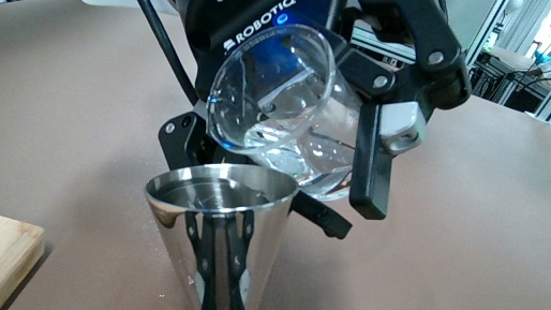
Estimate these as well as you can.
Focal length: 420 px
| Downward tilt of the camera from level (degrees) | 25 |
